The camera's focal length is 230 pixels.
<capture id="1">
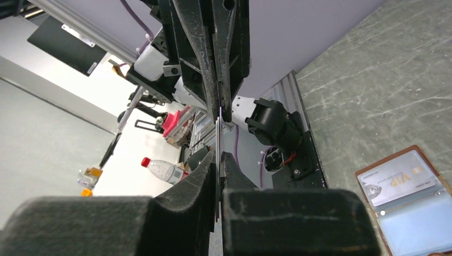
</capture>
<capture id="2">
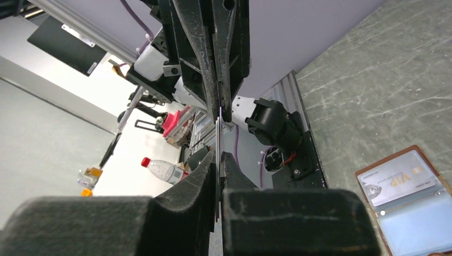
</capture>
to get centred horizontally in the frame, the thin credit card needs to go left.
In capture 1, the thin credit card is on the right.
